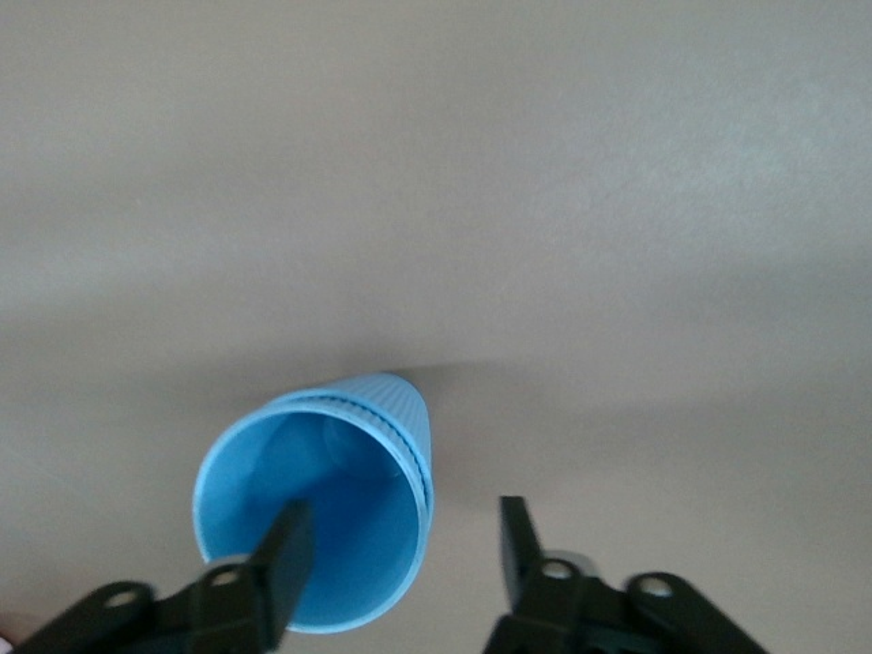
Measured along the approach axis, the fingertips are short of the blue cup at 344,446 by 12.3 centimetres.
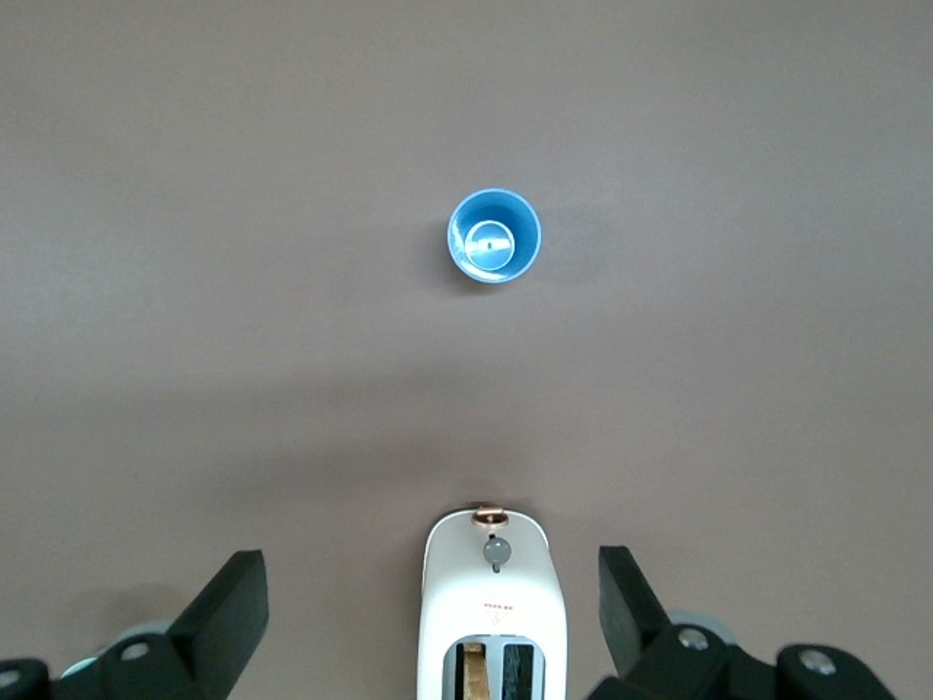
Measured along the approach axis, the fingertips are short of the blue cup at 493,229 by 42.0 centimetres.
